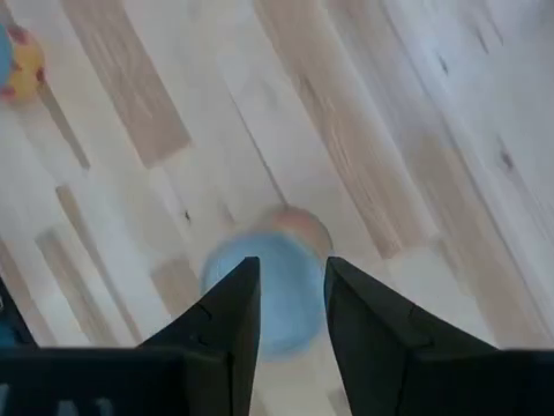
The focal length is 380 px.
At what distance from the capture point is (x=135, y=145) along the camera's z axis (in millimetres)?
275

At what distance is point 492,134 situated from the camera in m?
0.249

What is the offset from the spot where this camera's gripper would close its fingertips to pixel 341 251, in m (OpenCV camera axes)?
(0.040, 0.011, 0.161)

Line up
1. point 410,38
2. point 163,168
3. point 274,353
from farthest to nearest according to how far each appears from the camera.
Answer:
point 163,168 > point 410,38 > point 274,353

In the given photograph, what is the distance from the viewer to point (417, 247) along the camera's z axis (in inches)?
10.42

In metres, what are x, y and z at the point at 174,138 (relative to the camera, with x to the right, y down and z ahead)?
(-0.074, -0.051, 0.271)

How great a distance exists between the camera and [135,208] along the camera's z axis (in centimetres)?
28.2

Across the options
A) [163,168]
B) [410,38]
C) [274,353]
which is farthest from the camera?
[163,168]

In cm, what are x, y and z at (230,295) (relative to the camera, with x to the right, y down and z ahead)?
(-1.0, 1.9, 8.0)

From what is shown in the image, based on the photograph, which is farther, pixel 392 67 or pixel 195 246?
pixel 195 246

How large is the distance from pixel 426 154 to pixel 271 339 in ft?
0.524

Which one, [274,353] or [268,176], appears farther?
[268,176]

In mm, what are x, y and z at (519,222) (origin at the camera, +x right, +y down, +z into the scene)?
(160, 10, 255)

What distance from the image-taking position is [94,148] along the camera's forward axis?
0.279 meters

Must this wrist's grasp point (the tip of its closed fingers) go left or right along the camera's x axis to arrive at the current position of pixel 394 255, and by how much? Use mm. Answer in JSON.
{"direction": "right", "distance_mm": 76}

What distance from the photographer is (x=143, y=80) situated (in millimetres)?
267

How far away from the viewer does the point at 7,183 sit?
0.953 feet

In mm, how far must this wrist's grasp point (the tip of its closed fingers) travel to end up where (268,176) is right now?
165

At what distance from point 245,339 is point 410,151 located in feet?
0.704

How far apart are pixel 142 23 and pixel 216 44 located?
0.056 meters

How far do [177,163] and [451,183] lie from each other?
191mm

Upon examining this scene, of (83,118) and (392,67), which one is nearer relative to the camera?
(392,67)

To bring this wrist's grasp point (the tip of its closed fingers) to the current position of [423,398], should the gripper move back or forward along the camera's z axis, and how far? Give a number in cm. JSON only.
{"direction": "back", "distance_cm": 5.4}

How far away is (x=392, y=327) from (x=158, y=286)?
0.829ft

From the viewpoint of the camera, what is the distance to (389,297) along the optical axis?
0.264ft

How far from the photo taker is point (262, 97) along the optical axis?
261 mm

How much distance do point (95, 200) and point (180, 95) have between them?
10.5 centimetres
